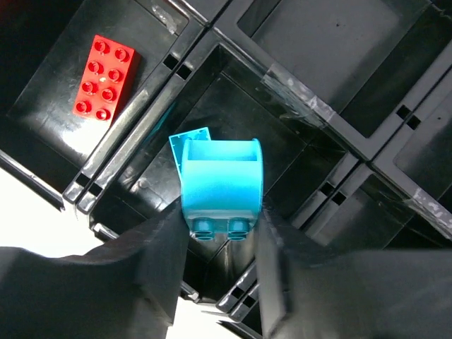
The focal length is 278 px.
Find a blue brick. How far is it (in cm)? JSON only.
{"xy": [222, 193], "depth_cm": 12.4}
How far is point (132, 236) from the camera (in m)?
0.090
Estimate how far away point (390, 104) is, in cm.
16.9
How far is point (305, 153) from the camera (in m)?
0.239
